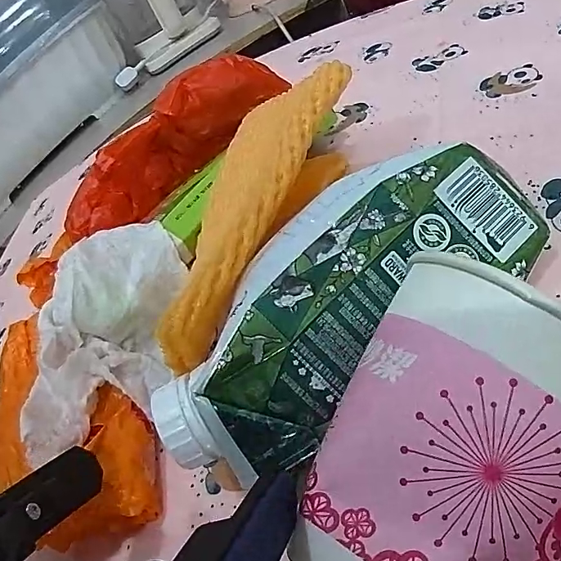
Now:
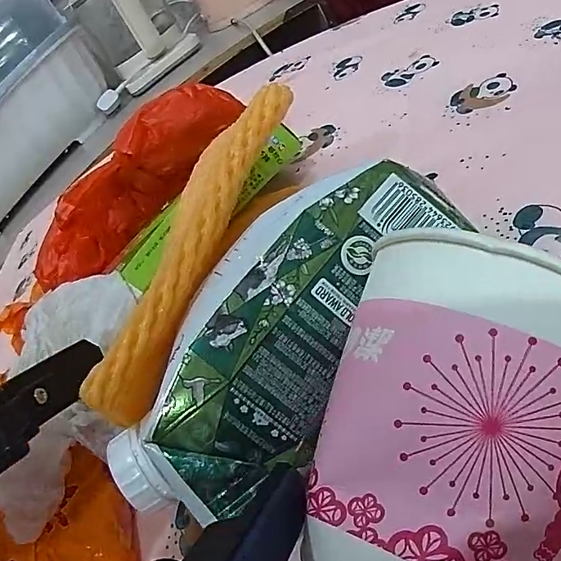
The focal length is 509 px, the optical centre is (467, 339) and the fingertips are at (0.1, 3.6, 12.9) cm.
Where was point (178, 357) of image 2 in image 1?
[240, 313]
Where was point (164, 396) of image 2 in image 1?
[222, 349]
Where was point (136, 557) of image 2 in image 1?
[159, 494]
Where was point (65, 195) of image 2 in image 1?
[105, 149]
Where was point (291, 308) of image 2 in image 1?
[359, 277]
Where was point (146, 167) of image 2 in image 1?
[185, 129]
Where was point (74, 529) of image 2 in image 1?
[97, 463]
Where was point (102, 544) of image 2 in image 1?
[125, 479]
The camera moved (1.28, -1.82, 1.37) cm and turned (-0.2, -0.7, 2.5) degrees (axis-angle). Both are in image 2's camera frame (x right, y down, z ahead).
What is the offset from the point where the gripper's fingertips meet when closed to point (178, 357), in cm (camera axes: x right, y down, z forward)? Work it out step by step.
Match in image 1: (240, 313)
Lens distortion: too large to triangulate
Depth by eye ≈ 12.6 cm
Right of the camera ≈ -8.1 cm
Down from the camera ≈ 0.5 cm
Offset = (right, down, depth) − fingertips = (-8.1, 0.5, 12.6) − (0.1, 3.6, 12.9) = (-8.2, -3.1, -0.3) cm
Between the fingers? no
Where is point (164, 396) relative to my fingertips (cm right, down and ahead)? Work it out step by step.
Match in image 1: (222, 349)
Lens distortion: too large to triangulate
Depth by eye ≈ 12.1 cm
Right of the camera ≈ -8.3 cm
Down from the camera ≈ 1.5 cm
Offset = (right, down, depth) − fingertips = (-8.3, 1.5, 12.1) − (0.1, 3.6, 12.9) = (-8.4, -2.1, -0.8) cm
Between the fingers? no
